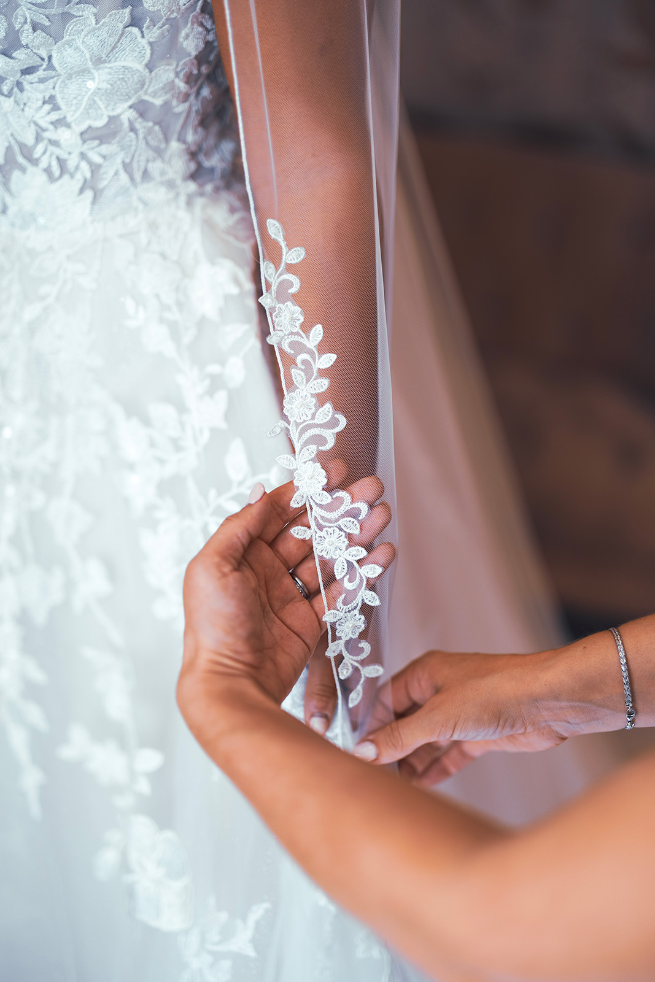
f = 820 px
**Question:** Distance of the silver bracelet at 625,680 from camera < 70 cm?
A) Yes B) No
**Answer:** A) Yes

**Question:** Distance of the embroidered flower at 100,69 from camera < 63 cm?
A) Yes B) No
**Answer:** A) Yes

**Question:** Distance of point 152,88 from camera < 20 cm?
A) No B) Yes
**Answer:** A) No

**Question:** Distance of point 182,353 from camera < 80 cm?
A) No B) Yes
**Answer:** B) Yes

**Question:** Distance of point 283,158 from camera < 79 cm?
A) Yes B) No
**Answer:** A) Yes

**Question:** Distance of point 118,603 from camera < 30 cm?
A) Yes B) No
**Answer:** B) No

